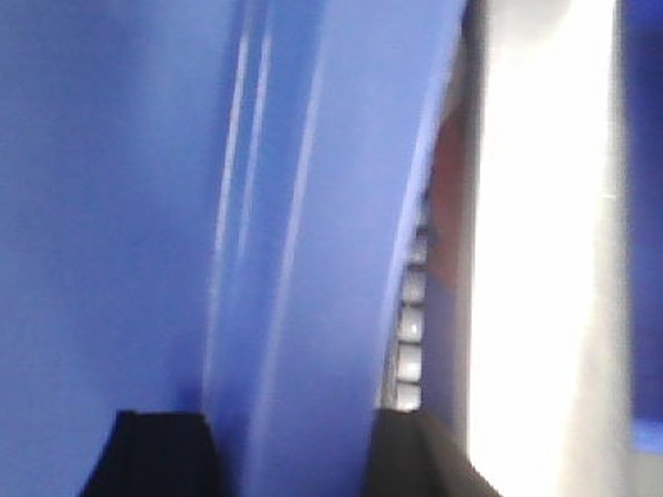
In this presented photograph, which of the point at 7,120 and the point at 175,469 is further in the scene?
the point at 7,120

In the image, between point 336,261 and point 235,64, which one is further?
point 235,64

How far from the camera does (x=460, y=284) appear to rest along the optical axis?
21.4 cm

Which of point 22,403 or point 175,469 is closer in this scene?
point 175,469

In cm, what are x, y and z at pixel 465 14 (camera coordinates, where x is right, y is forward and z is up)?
(3.5, 22.3, 6.2)

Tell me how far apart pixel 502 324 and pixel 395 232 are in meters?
0.128

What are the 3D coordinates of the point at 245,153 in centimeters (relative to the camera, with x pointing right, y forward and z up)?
(-1.8, 17.2, 2.0)

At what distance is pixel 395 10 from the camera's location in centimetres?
8.5

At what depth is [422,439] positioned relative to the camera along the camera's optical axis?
10.2 centimetres

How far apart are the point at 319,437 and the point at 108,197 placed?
10.6 cm

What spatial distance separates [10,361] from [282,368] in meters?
0.110

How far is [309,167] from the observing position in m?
0.089

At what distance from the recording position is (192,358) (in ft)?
0.598

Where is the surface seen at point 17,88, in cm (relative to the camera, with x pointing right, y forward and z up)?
(-6.9, 17.8, 3.5)

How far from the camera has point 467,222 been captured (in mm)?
216

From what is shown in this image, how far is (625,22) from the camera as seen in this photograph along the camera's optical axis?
230 millimetres

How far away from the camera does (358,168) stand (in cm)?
8.8

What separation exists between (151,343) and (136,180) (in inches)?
1.44

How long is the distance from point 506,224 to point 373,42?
0.442ft

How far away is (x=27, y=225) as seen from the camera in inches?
7.04
